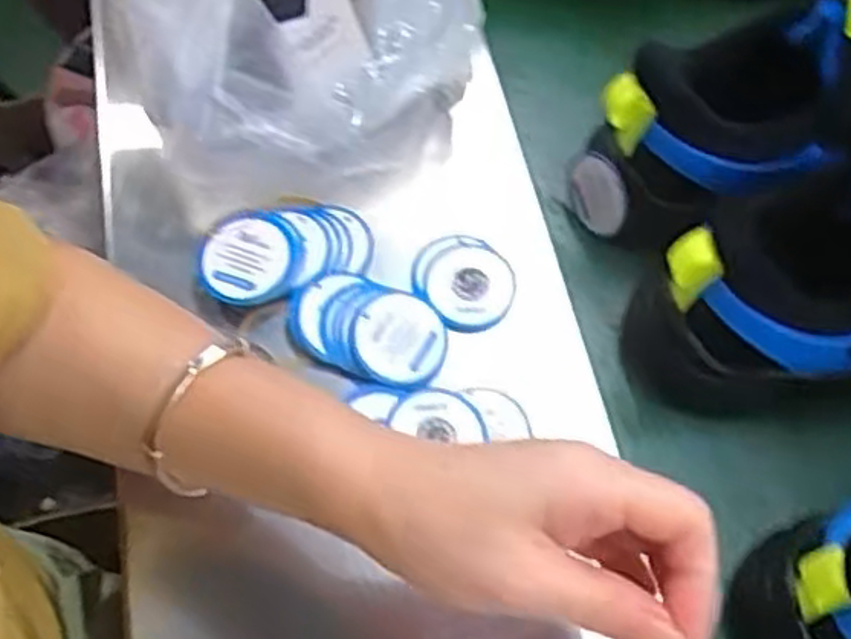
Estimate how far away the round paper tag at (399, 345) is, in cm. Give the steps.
Edges: (399, 291), (399, 388)
Physical size ≈ 4.9 cm
Size in the image = 388 - 291 = 97 px
Focal length ≈ 950 px
Distance = focal length * physical size / size in the image = 950 * 4.9 / 97 = 48.0 cm
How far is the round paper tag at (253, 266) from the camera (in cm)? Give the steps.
Edges: (198, 260), (296, 260)
Physical size ≈ 5.1 cm
Size in the image = 296 - 198 = 98 px
Distance = focal length * physical size / size in the image = 950 * 5.1 / 98 = 49.4 cm
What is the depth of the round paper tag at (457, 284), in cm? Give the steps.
Edges: (410, 284), (516, 284)
Physical size ≈ 5.6 cm
Size in the image = 516 - 410 = 106 px
Distance = focal length * physical size / size in the image = 950 * 5.6 / 106 = 50.2 cm
